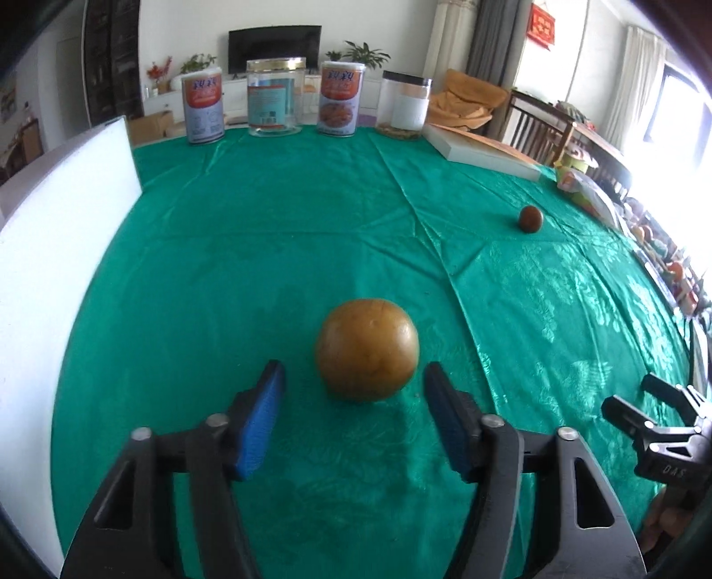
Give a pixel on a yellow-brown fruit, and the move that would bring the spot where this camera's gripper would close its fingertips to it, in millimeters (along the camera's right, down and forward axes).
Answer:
[367,350], offset (6, -14, -30)

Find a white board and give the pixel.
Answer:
[54,250]

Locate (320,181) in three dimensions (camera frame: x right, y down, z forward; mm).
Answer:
(-33, -115, 264)

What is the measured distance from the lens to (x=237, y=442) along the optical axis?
0.06m

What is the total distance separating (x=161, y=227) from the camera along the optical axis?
197 millimetres

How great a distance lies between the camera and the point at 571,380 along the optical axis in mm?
145

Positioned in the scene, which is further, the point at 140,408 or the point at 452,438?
the point at 140,408

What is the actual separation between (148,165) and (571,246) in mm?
586

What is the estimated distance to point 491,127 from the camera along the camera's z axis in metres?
1.86

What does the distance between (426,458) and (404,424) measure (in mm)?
21

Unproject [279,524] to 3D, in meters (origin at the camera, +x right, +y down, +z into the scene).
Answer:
(-0.032, 0.100, 0.085)

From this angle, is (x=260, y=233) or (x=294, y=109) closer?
(x=260, y=233)

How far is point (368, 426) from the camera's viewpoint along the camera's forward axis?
121 mm

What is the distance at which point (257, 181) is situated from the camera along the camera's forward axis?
0.839 feet

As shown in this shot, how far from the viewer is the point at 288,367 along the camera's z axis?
0.14 metres

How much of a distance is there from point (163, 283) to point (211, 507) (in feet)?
0.55

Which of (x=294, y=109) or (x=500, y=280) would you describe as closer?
(x=500, y=280)

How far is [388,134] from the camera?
397mm

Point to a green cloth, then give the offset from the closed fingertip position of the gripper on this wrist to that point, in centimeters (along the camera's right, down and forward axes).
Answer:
(276,232), offset (-5.9, -8.3, 7.4)

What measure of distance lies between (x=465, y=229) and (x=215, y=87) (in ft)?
1.27
